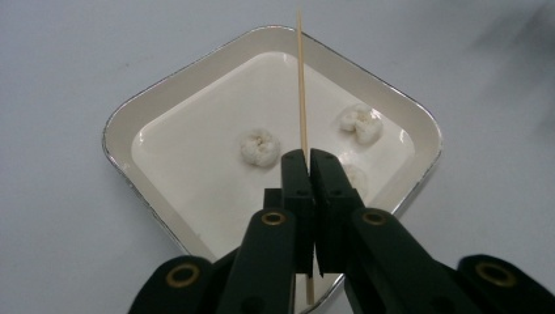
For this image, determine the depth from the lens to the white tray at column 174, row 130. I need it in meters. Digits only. 0.177
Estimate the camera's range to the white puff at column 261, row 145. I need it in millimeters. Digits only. 162
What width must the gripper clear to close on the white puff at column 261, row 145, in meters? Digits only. 0.022
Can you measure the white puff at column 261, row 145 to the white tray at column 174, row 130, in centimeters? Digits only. 5.8
